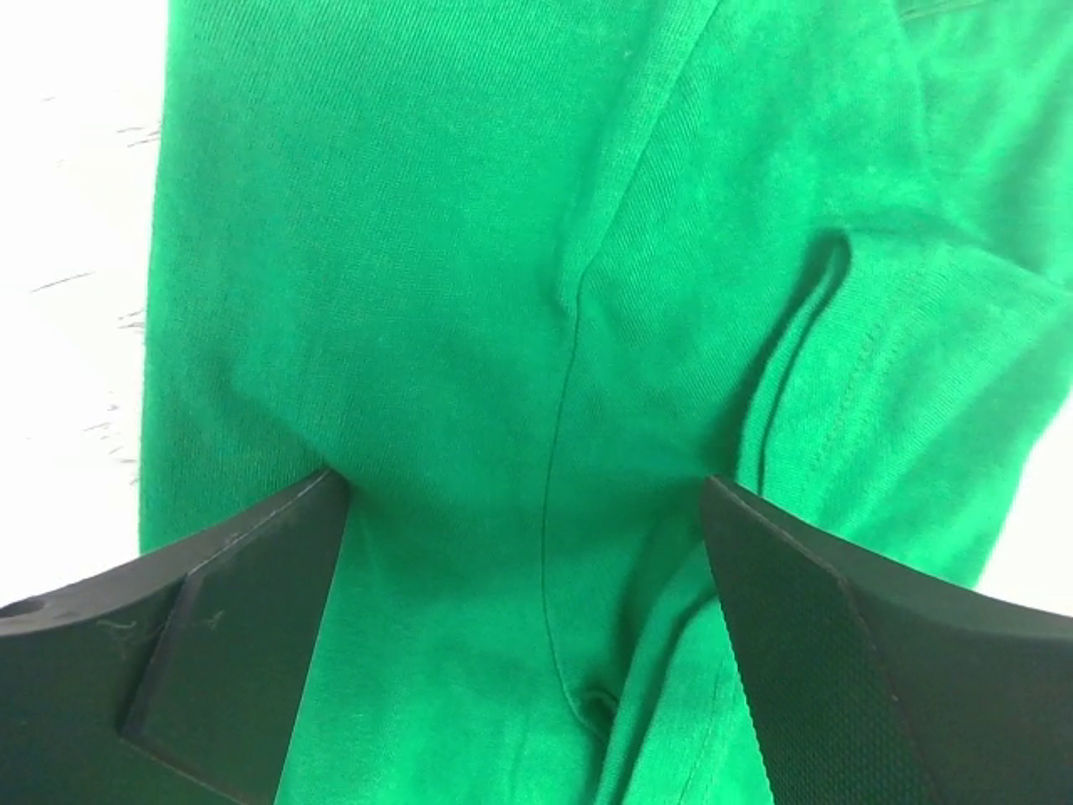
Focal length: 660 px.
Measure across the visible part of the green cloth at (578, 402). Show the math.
Real size ≈ 21.4 cm
Edges: (145, 402), (1060, 402)
Size in the image = 1060 - 145 = 915 px
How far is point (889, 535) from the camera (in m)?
0.16
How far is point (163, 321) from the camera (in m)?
0.13
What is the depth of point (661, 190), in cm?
13.5
